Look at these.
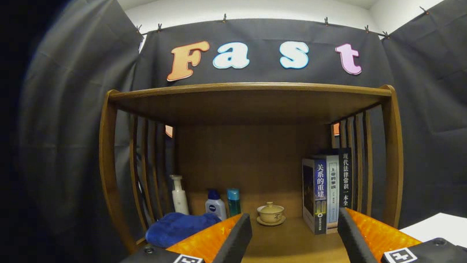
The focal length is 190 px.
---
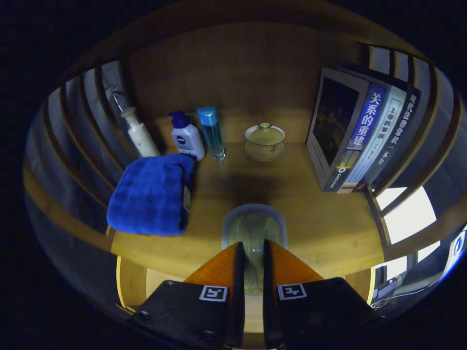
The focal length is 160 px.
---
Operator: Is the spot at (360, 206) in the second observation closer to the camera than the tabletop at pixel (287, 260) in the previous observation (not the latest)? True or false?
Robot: True.
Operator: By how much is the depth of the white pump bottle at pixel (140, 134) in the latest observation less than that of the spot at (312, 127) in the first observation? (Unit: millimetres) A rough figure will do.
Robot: 274 millimetres.
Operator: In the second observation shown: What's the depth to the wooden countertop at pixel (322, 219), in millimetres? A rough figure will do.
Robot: 218 millimetres.
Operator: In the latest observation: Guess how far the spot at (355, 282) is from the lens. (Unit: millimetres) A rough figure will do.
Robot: 160 millimetres.
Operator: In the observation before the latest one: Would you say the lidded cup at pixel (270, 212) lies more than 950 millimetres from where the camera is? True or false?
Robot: False.
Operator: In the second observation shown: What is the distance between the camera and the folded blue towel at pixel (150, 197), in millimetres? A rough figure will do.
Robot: 226 millimetres.
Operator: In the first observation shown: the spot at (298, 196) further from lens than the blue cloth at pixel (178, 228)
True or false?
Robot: True.
